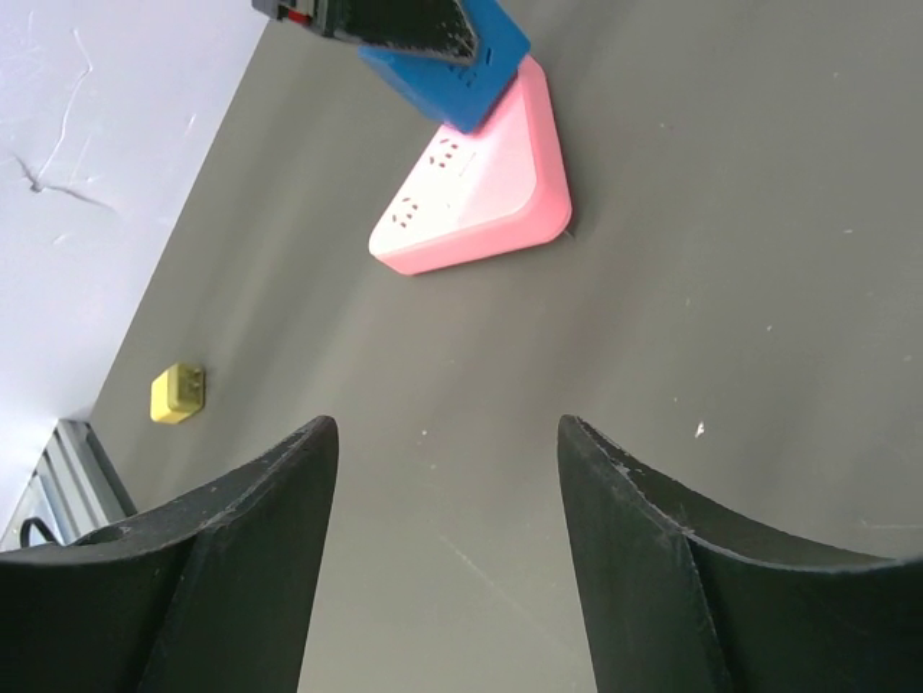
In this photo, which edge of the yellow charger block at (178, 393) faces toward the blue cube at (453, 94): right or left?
right
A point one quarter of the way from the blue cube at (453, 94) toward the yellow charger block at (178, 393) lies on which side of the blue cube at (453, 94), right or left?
left
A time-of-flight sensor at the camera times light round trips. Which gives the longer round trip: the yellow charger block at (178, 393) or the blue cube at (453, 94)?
the yellow charger block
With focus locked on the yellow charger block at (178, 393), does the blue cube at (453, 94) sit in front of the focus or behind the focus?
in front of the focus
